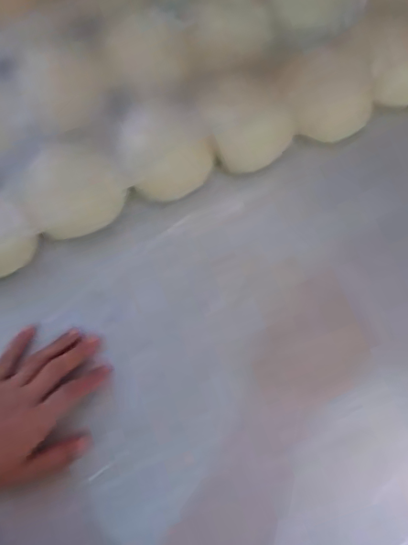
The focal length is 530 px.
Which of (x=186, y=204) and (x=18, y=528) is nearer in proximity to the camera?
(x=18, y=528)

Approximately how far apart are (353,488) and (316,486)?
33 mm

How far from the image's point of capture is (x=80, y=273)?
1.658ft

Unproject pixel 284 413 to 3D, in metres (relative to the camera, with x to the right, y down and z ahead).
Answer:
(0.073, 0.129, 0.489)

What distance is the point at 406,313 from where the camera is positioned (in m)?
0.50

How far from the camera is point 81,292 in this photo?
1.646ft

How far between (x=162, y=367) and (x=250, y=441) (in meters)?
0.10

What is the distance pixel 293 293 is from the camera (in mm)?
512

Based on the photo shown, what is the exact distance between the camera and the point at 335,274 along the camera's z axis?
0.51 m

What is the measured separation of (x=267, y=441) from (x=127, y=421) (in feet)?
0.42

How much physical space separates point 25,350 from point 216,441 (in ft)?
0.63

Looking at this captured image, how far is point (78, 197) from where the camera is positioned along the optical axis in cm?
47.1

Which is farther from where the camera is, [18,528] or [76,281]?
[76,281]

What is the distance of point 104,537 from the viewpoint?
0.46 metres

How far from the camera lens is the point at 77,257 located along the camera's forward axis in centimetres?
50.9

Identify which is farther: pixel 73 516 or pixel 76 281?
pixel 76 281

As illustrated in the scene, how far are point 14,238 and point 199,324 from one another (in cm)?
18.8

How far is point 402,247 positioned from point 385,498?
0.23 metres

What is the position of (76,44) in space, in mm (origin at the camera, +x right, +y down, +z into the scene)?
(-114, -203, 463)

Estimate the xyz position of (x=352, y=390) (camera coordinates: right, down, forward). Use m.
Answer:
(0.136, 0.108, 0.491)

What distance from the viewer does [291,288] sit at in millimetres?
512
